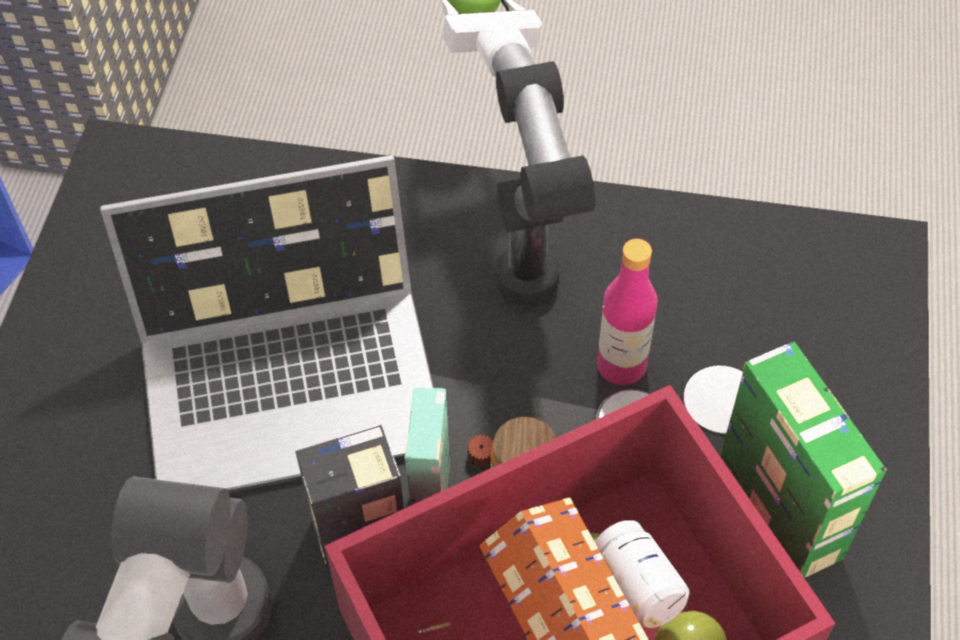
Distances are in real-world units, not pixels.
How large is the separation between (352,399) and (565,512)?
369 mm

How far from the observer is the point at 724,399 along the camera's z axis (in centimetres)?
169.1

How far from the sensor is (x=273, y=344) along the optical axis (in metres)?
1.729

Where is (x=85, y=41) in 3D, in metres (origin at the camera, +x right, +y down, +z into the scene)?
(-0.723, -0.510, 2.609)

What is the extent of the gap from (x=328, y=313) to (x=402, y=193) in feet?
0.708

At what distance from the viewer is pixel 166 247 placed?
1649 millimetres

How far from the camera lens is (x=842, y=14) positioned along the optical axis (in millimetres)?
3172

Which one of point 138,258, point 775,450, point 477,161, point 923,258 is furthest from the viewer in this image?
point 477,161

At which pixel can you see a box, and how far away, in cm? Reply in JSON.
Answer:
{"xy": [349, 483], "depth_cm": 145.3}

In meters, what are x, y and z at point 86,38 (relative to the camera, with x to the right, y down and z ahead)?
(-0.722, -0.516, 2.612)

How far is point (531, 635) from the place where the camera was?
1.389 metres

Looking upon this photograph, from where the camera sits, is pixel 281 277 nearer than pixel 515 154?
Yes

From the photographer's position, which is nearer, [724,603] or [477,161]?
[724,603]

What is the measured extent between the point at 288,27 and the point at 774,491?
198.3cm

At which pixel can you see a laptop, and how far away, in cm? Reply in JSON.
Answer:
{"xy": [270, 319], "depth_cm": 175.1}

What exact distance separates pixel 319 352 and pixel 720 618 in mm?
566

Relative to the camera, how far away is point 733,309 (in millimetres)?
1767

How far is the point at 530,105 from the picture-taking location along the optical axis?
5.093ft

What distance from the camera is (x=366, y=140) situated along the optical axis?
298.3 cm
